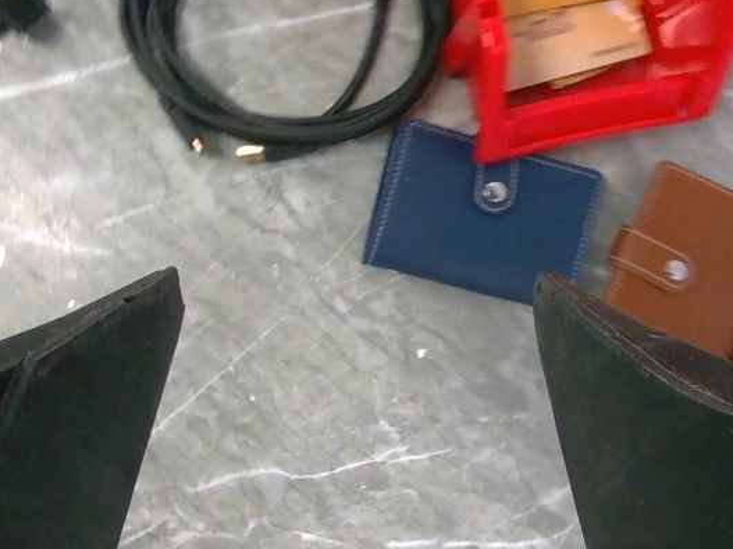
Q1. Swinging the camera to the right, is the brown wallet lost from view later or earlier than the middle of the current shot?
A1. Later.

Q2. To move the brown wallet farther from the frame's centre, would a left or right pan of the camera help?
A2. Left.

